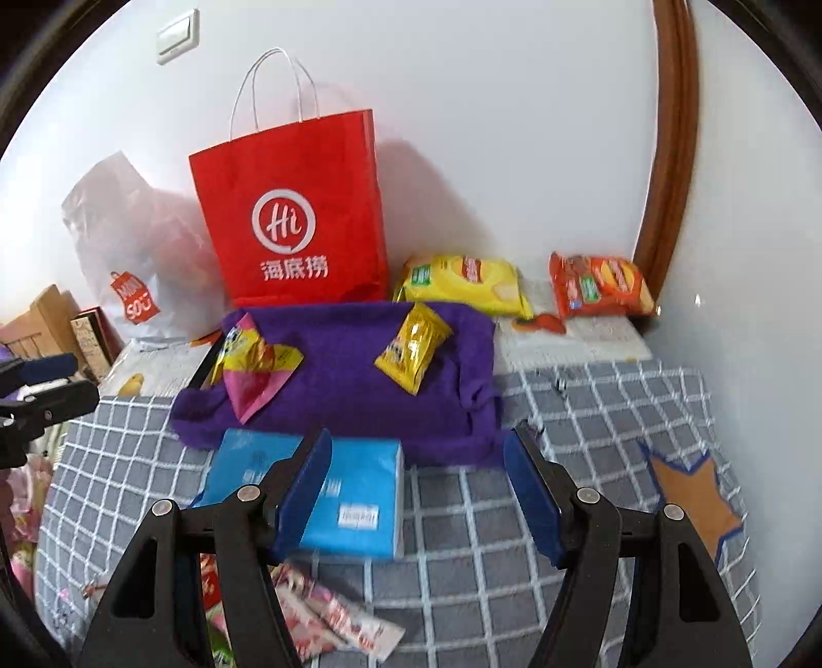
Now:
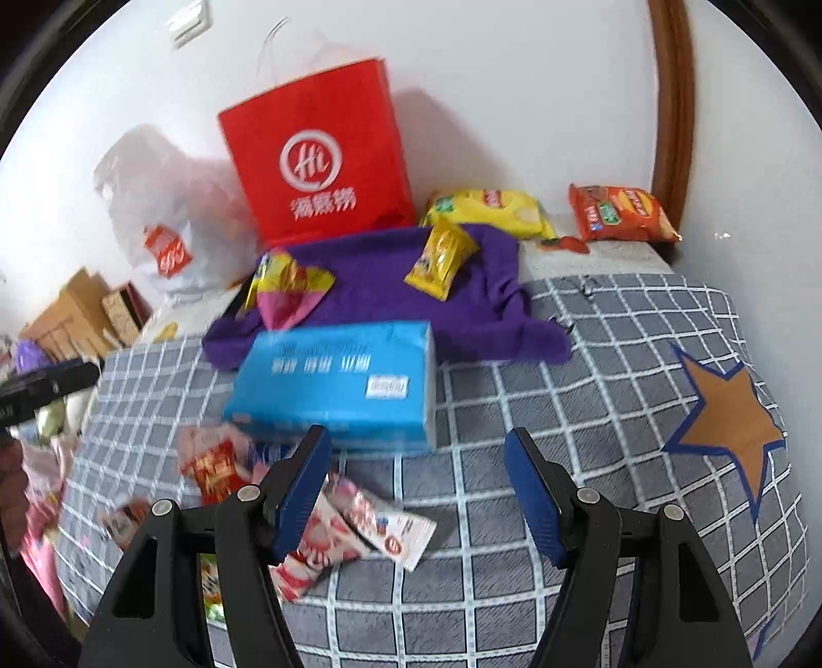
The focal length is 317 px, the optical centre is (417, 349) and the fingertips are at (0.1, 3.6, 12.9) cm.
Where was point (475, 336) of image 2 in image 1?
[445, 451]
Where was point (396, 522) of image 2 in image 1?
[369, 628]
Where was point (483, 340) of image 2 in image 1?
[452, 454]
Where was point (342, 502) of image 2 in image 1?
[319, 605]
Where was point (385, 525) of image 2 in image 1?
[359, 627]
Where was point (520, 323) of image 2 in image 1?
[490, 438]
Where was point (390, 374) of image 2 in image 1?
[361, 504]
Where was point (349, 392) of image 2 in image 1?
[321, 518]
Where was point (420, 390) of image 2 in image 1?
[390, 521]
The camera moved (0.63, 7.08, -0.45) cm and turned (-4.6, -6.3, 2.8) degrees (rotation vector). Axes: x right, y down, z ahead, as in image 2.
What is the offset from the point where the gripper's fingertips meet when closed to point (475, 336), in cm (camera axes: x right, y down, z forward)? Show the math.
Same point in image 1: (445, 451)
Lens distortion: small
Corrected for the turn = (445, 451) rotated by (4.6, 6.3, -2.8) degrees = (484, 423)
Shift in y = 423 - 336 = 87 px
Pixels from centre = 423 - 349 = 74 px
Depth = (focal length * move down - pixels from centre * move ahead) / shift = (317 * 7.08 - 74 * (-0.45)) / 87 = (2244.36 - (-33.3)) / 87 = 2277.66 / 87 = 26.2 cm
Right of the camera = (x - centre x) * depth / focal length = (475 - 417) * 26.2 / 317 = 4.8 cm
Down from the camera = (y - centre y) * depth / focal length = (336 - 349) * 26.2 / 317 = -1.1 cm
From the fingertips = (right, down, depth) - fingertips = (4.8, -1.1, 26.2) - (0.1, 3.6, 12.9) = (4.7, -4.7, 13.3) cm
Would the fingertips close on that exact spot? no
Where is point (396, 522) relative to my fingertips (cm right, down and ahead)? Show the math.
Same point in image 1: (369, 628)
Lens distortion: too large to triangulate
Depth by eye ~ 17.0 cm
Right of the camera ~ -1.2 cm
Down from the camera ~ 10.4 cm
From the fingertips = (right, down, depth) - fingertips = (-1.2, 10.4, 17.0) - (0.1, 3.6, 12.9) = (-1.3, 6.8, 4.1) cm
Would the fingertips close on that exact spot? no
